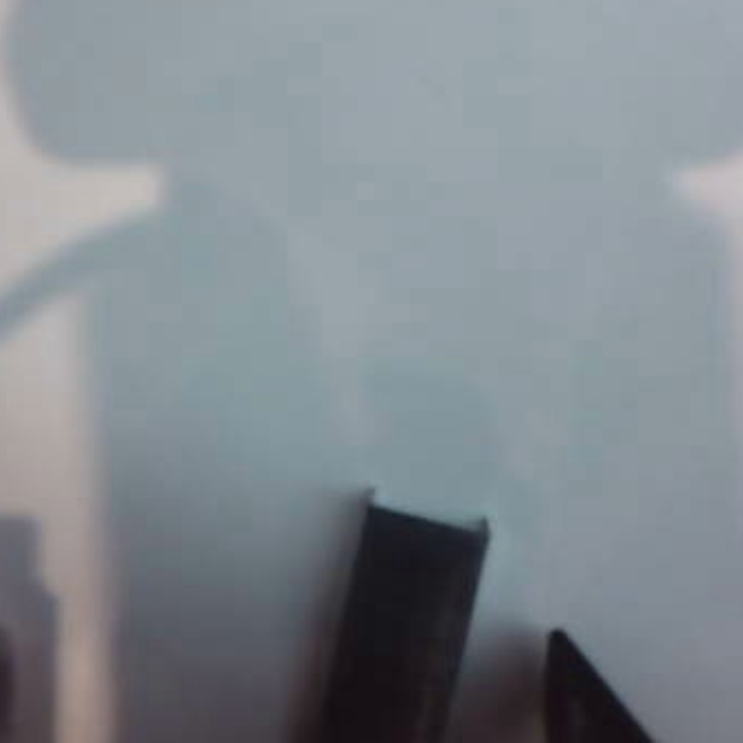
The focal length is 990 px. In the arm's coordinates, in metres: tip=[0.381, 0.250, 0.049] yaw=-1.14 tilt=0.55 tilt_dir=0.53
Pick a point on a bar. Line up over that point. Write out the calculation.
Bar: pixel (397, 647)
Spot straight below the gripper: (295, 611)
Error right in the image ≈ 0.010 m
Error up in the image ≈ -0.001 m
Image right, in the arm's axes = (cos(yaw), sin(yaw)) = (cos(-1.14), sin(-1.14)) = (0.418, -0.909)
Image up, in the arm's axes = (-sin(yaw), cos(yaw)) = (0.909, 0.418)
Move = error right · image right + error up · image up = 0.010 · (0.418, -0.909) + (-0.001) · (0.909, 0.418) = (0.003, -0.010) m
Target = tip + move = (0.381, 0.250) + (0.003, -0.010) = (0.384, 0.240) m
Length of the move = √(0.003² + (-0.010)²) = 0.010 m
Lined up already (within 0.02 m)? 0.010 < 0.02, so yes
